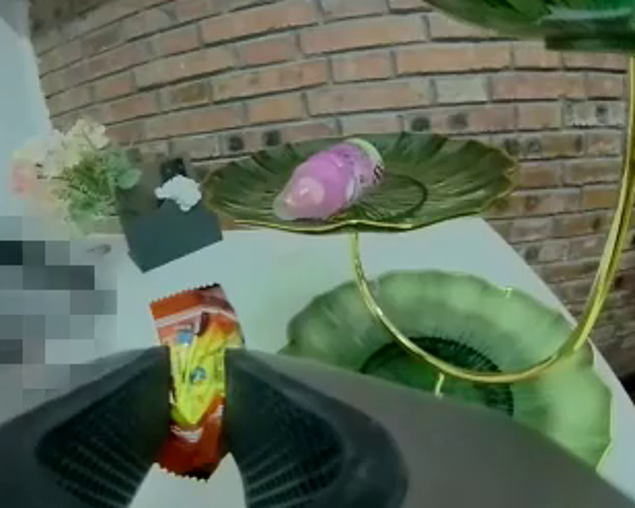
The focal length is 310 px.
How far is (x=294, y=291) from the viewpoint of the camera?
1.318 ft

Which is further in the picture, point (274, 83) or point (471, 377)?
point (274, 83)

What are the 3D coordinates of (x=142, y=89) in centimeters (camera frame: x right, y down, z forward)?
(-35.9, -35.5, 53.2)

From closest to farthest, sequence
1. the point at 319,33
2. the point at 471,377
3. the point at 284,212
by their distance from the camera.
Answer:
the point at 284,212
the point at 471,377
the point at 319,33

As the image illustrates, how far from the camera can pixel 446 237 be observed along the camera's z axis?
502 millimetres

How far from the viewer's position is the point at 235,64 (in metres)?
0.522

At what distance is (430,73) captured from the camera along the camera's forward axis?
542 millimetres

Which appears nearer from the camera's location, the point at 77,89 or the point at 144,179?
the point at 144,179

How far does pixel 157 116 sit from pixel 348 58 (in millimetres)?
416

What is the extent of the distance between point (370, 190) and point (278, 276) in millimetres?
257

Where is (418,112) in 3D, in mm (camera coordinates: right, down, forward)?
(203, -257, 576)

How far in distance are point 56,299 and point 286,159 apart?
21.6 centimetres

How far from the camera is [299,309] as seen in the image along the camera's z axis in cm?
36.9

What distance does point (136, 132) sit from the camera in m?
0.577

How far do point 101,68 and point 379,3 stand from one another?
1.999 feet

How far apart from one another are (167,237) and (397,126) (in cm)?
47.1

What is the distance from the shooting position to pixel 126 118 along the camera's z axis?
0.560 meters

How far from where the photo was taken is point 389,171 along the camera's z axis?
9.58 inches

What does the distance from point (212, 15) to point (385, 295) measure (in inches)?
22.70

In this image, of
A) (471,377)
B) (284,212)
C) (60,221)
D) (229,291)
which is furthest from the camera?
(229,291)

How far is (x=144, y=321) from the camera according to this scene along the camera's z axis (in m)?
0.341

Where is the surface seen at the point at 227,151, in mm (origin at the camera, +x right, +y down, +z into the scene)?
(-180, -213, 605)

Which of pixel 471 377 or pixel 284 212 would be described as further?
pixel 471 377
